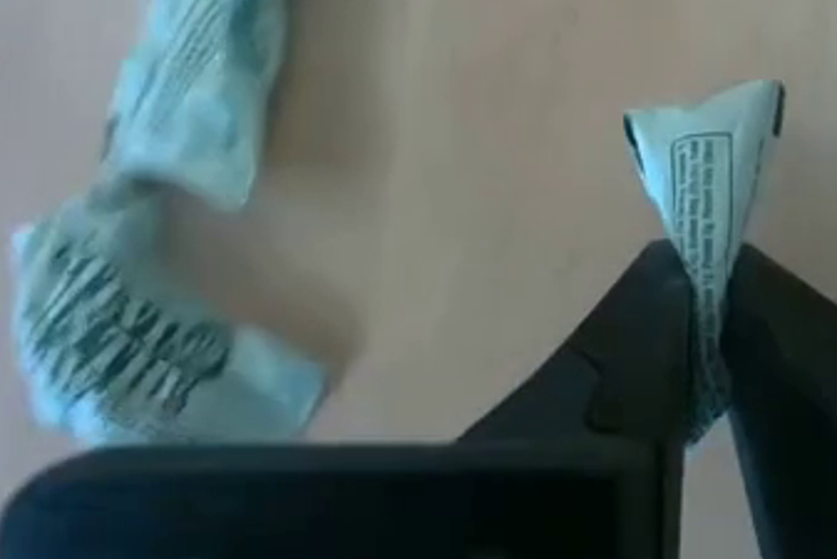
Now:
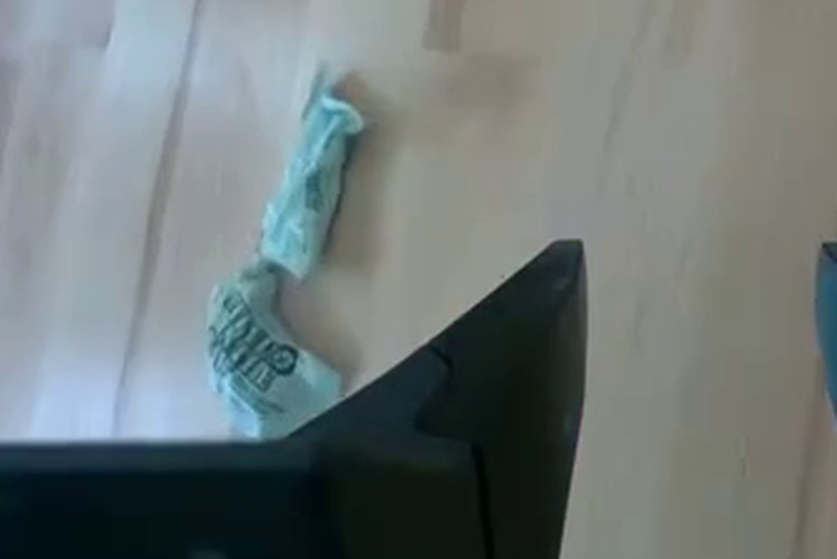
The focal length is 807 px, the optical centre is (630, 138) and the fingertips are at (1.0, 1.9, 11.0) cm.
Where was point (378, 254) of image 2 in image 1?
[376, 142]
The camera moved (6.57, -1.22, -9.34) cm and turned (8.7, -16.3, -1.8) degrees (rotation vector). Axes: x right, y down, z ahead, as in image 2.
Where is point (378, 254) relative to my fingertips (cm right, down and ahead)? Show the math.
Same point in image 1: (376, 142)
Lens distortion: small
With the camera's turn undone = (376, 142) rotated by (-8.7, 16.3, 1.8) degrees = (610, 259)
Shift in x = 610 - 378 = 232 px
Pixels from centre = 610 - 630 = -20 px
Depth = (focal length * move right - pixels from centre * move ahead) / shift = (807 * 6.57 - (-20) * (-9.34)) / 232 = (5301.99 - 186.8) / 232 = 5115.19 / 232 = 22.0 cm
Right of the camera = (x - centre x) * depth / focal length = (378 - 630) * 22.0 / 807 = -6.9 cm
Down from the camera = (y - centre y) * depth / focal length = (254 - 138) * 22.0 / 807 = 3.2 cm
Offset = (right, down, depth) - fingertips = (-6.9, 3.2, 22.0) - (1.0, 1.9, 11.0) = (-7.9, 1.3, 11.0) cm
Between the fingers? no
